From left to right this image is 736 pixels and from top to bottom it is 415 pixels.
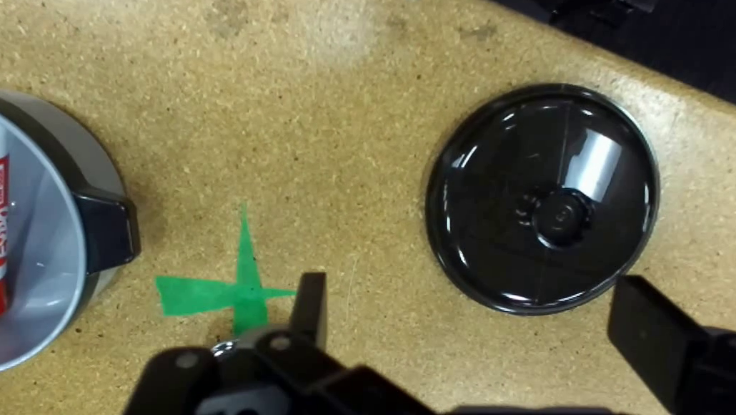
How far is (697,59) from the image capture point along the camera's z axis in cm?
98.3

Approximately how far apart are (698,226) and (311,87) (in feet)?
0.73

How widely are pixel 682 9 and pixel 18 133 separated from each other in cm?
107.9

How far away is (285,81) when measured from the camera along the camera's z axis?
26.2 cm

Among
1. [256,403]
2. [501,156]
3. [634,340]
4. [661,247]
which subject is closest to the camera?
[256,403]

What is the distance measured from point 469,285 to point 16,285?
23.9cm

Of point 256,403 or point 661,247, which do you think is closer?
point 256,403

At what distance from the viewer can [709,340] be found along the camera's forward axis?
117 millimetres

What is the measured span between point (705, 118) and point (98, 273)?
30.7 cm

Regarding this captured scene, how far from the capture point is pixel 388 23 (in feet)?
0.84

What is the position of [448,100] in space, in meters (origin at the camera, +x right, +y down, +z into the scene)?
(0.041, -0.054, 0.267)

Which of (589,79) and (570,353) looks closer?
(589,79)

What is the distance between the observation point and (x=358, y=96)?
0.868 ft

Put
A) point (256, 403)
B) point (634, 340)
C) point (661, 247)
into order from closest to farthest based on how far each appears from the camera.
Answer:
point (256, 403)
point (634, 340)
point (661, 247)

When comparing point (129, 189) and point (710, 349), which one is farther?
point (129, 189)

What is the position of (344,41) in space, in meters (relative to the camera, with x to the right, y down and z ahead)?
(-0.012, -0.081, 0.258)

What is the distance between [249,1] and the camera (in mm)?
252

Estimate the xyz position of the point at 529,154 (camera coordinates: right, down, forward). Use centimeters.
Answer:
(8.0, -2.6, 26.1)

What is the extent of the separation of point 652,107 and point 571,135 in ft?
0.16

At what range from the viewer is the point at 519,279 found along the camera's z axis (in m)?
0.28

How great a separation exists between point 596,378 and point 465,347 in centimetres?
8.3

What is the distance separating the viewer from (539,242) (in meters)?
0.27

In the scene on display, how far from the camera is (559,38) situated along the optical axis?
0.26m
